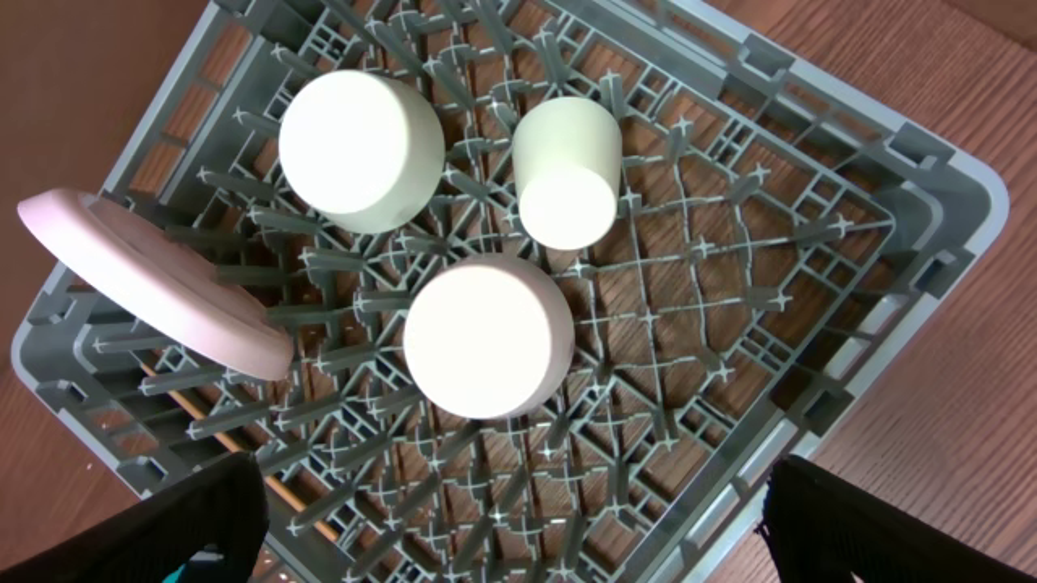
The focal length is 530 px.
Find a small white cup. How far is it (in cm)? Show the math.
Pixel: (362, 148)
Opposite edges: (293, 98), (430, 196)
Apparent size = sqrt((430 - 293)^2 + (196 - 98)^2) = 168 px
Actual size: about 11.4 cm
Depth = focal length * actual size / apparent size = 530 * 11.4 / 168 = 36.0 cm
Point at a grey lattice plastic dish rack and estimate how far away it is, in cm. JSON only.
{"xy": [827, 264], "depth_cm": 36.6}
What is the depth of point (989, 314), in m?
0.35
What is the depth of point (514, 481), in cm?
40.2
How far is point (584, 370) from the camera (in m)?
0.40
